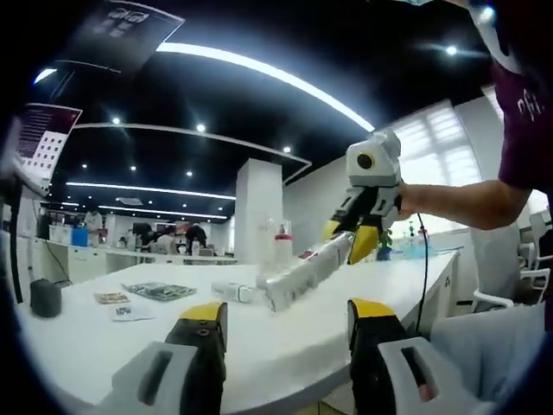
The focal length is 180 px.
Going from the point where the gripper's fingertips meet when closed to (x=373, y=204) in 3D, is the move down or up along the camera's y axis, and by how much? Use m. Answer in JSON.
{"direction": "up", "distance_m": 0.069}

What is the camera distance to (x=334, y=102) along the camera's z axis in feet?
6.08

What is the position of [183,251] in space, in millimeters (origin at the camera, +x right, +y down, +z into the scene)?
(-1439, 496, 2310)

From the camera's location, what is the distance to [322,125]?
2.47m

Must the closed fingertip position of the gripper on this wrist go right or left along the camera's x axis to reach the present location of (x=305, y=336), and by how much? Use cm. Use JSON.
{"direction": "right", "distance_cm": 2.4}

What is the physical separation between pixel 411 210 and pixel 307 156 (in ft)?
10.46

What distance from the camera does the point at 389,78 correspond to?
1.50 metres

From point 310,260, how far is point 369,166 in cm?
15.6

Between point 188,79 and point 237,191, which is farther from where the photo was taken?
point 237,191

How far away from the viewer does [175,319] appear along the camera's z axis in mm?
171

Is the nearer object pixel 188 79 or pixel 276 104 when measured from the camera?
pixel 188 79

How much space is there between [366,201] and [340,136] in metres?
2.84

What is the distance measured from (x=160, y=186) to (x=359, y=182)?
5.00 metres

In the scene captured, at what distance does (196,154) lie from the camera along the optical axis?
3018 mm

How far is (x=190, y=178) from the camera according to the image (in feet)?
12.34

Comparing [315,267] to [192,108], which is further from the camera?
[192,108]

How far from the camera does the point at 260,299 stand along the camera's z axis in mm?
294

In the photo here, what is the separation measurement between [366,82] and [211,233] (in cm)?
508.5

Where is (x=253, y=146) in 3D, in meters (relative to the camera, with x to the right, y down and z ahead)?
(-0.501, -1.151, 2.837)

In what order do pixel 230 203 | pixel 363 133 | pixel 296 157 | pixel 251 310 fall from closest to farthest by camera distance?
1. pixel 251 310
2. pixel 363 133
3. pixel 296 157
4. pixel 230 203

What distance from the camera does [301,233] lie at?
143.90 inches

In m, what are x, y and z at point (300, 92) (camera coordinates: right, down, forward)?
(0.202, -1.548, 1.894)

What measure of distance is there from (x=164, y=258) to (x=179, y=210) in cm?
350.5

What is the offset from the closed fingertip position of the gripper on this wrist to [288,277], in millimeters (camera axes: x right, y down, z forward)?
(6, -4, 11)

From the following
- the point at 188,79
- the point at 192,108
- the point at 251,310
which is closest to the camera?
the point at 251,310

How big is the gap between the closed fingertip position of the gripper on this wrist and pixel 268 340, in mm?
76

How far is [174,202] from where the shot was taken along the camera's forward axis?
4749 millimetres
